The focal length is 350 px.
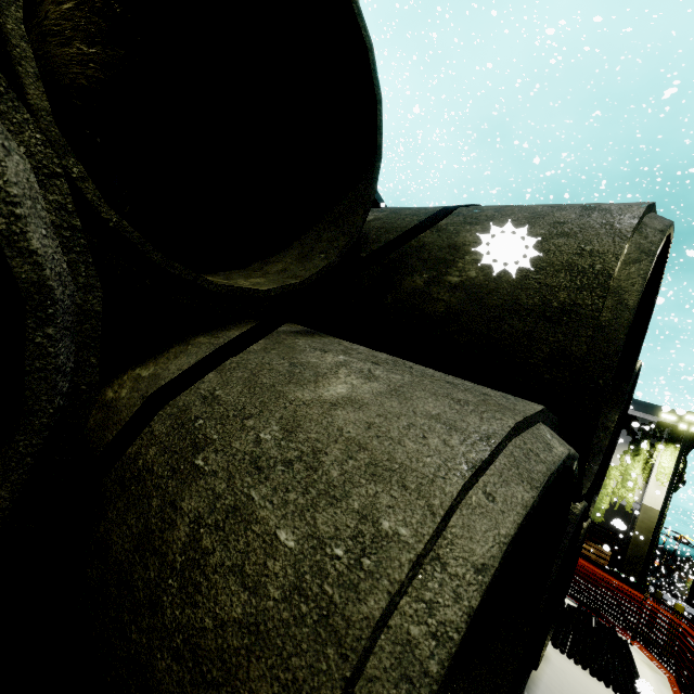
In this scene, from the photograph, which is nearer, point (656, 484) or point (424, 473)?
point (424, 473)

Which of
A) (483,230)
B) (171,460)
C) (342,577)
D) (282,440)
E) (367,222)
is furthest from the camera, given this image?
(367,222)

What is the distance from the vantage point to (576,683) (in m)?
4.26

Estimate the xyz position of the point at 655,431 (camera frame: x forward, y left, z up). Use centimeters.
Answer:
(2058, -1830, -498)

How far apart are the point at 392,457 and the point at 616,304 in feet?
4.78

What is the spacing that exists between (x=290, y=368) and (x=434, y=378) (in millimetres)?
587

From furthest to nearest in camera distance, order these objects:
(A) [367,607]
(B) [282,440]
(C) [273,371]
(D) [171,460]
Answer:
(C) [273,371] > (D) [171,460] > (B) [282,440] > (A) [367,607]

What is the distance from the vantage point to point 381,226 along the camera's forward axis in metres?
2.76

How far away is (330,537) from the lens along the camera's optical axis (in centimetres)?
80

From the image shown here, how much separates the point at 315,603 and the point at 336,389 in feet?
2.13

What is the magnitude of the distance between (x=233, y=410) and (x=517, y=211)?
2.13 metres

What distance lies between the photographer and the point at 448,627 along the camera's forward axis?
0.70 metres

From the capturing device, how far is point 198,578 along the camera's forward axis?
2.87 feet

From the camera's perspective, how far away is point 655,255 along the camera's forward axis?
1.71 m

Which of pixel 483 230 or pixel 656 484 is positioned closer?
pixel 483 230

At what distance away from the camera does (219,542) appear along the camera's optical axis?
91cm

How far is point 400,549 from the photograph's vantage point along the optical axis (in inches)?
29.2

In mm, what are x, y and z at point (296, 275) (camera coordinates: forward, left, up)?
(2221, 323, 455)

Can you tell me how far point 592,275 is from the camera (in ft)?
5.50

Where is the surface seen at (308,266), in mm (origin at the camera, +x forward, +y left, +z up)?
(2301, 255, 536)

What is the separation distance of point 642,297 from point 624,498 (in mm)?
24366

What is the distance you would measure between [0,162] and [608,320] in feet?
7.14

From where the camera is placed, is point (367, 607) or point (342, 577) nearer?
point (367, 607)
